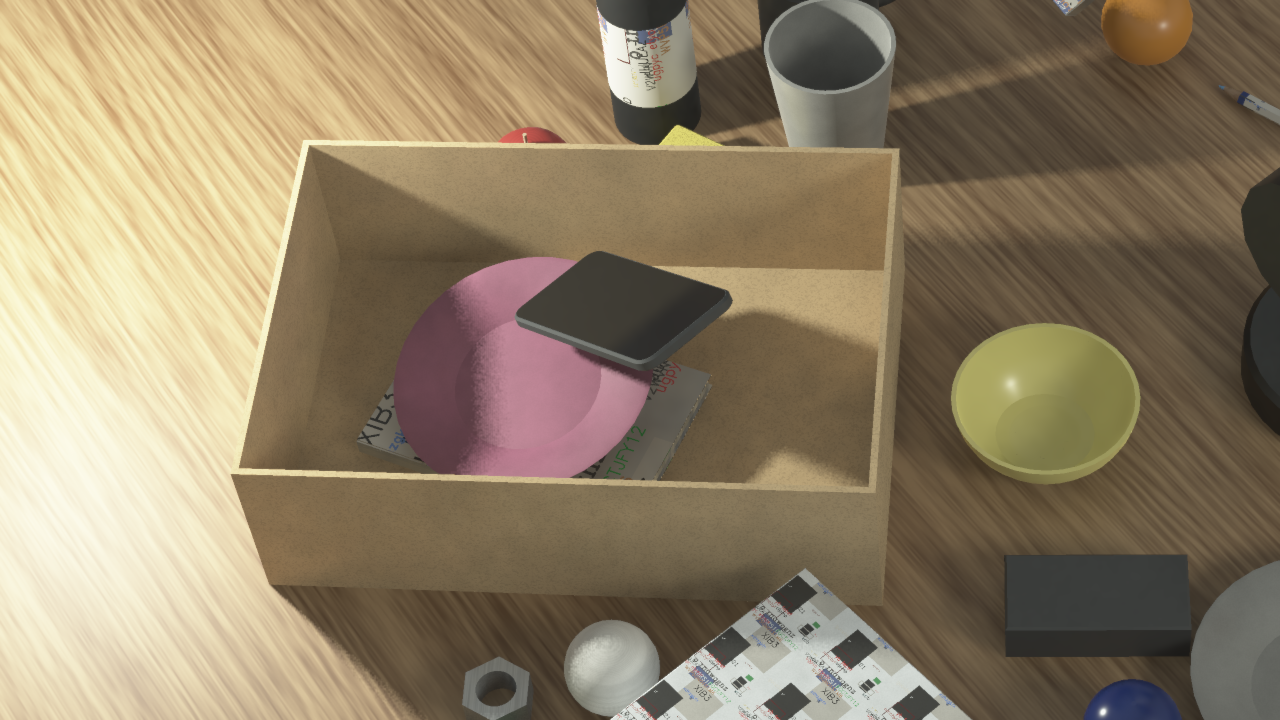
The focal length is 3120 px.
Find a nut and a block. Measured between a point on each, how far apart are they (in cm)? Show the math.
Nut: at (494, 680), depth ≈ 186.6 cm
Block: at (1097, 605), depth ≈ 183.1 cm
Offset across the image ≈ 35.8 cm
Depth offset = 186.6 - 183.1 = 3.5 cm
Distance = sqrt(offset across the image^2 + depth offset^2) = sqrt(35.8^2 + 3.5^2) = 36.0 cm
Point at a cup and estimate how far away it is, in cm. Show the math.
Pixel: (830, 63)
Edge pixels: (770, 74), (891, 74)
Apparent size = 891 - 770 = 121 px
True size ≈ 7.7 cm
Depth = focal length * true size / apparent size = 3120 * 7.7 / 121 = 198.5 cm
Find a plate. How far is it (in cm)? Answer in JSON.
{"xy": [508, 384], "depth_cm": 197.8}
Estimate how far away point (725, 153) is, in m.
1.96
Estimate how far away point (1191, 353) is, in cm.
197.4
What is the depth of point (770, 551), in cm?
184.7
